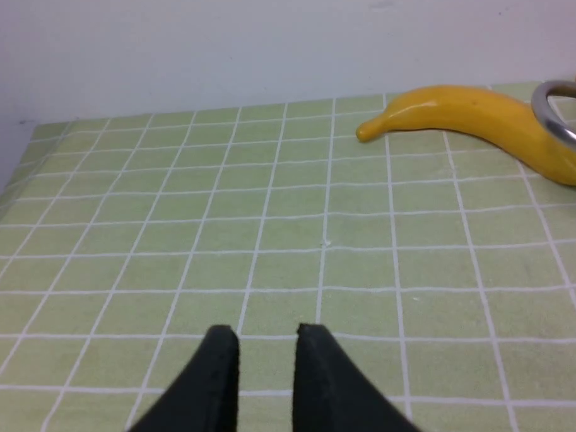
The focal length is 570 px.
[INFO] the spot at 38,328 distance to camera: 13.0 inches.
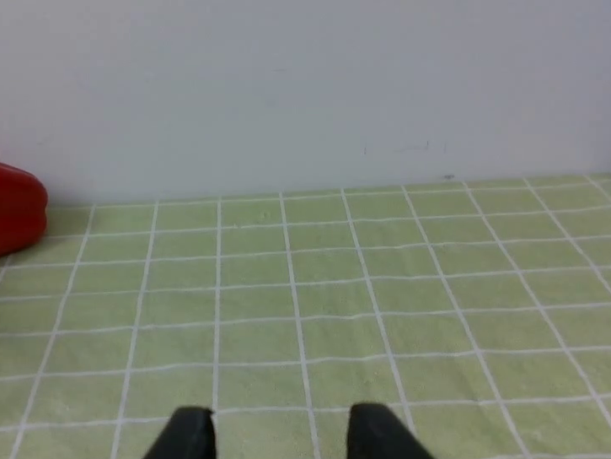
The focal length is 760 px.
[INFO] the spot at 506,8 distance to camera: 21.7 inches.
